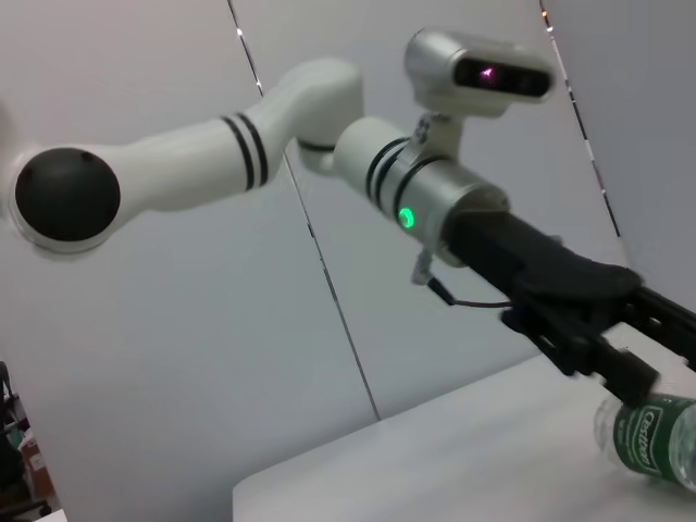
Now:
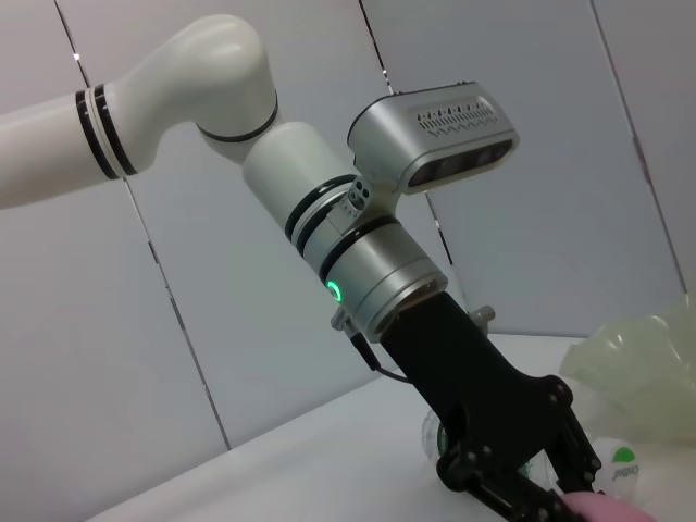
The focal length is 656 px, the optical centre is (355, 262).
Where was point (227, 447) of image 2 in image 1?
[377, 417]
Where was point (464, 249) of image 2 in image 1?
[635, 221]
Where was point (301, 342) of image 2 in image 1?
[451, 315]
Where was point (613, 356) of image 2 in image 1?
out of view
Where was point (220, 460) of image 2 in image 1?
[369, 429]
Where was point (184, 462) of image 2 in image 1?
[335, 429]
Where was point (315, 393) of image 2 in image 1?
[465, 368]
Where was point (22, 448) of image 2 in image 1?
[188, 405]
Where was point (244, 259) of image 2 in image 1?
[394, 229]
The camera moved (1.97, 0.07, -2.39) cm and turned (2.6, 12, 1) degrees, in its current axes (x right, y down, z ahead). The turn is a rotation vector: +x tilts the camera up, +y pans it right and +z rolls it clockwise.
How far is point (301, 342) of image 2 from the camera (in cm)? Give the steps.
In image 1: (451, 315)
Lens distortion: small
Without the rotation = (451, 315) rotated by (-2.6, -12, -1) degrees = (314, 344)
Shift in x = 314 - 301 = 13 px
Pixels from centre = 314 - 355 = -41 px
Depth = (focal length · move right - pixels from centre · move ahead) / shift = (656 · 1.97 - (-41) · (-2.39)) / 13 = (1292.32 - 97.99) / 13 = 1194.33 / 13 = 91.9 cm
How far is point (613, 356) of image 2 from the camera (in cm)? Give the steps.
In image 1: out of view, so can't triangulate
Estimated depth ≈ 57.0 cm
